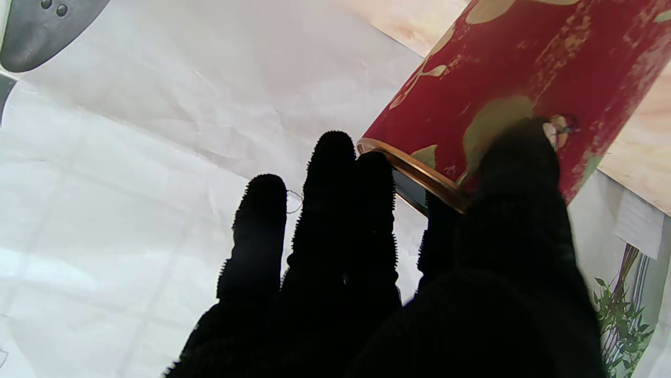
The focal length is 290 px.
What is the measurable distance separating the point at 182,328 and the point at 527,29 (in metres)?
0.36

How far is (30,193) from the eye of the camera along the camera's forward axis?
9.74 inches

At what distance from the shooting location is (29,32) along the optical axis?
9.69 inches

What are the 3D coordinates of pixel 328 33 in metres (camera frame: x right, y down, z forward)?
(-0.015, -0.178, 0.336)

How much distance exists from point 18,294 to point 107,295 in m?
0.07

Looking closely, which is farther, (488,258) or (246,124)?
(246,124)

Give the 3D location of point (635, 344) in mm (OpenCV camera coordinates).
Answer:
(603, 327, 571)

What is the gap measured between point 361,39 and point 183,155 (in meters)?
0.24

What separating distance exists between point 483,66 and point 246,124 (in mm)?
258

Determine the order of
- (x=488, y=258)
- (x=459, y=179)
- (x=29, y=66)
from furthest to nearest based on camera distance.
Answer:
(x=29, y=66) > (x=459, y=179) > (x=488, y=258)

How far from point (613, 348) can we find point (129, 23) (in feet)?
3.05

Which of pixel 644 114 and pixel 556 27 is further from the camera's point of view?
pixel 644 114

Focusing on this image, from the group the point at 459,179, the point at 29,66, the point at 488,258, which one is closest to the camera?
the point at 488,258

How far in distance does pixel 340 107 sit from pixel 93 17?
253mm

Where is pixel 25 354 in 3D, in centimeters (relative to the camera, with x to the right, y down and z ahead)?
(-28.5, 15.2, 25.1)

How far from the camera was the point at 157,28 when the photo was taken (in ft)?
0.92

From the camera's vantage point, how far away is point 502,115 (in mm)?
97

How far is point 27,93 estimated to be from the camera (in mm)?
247

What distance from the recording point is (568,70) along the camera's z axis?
3.86 inches

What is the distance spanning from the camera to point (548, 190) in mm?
71

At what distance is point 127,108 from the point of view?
0.27m

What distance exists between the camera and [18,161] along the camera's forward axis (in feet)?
0.80

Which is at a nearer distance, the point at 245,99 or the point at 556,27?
the point at 556,27
